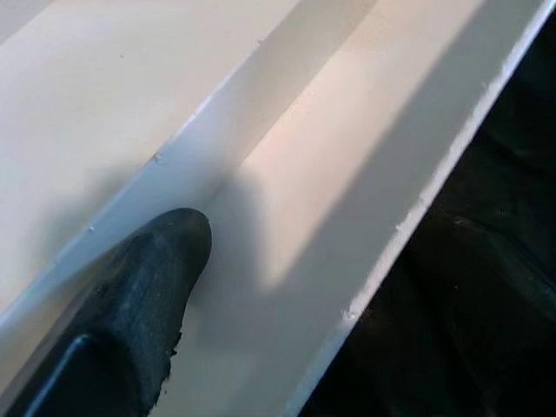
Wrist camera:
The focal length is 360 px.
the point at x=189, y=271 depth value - 3 inches.
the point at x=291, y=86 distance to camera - 5 inches.
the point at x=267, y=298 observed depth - 4 inches.
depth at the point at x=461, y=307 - 3 inches.
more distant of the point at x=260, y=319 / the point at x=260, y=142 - The point at x=260, y=142.
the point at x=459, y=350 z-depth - 3 inches.
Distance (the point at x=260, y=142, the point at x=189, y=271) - 2 inches.
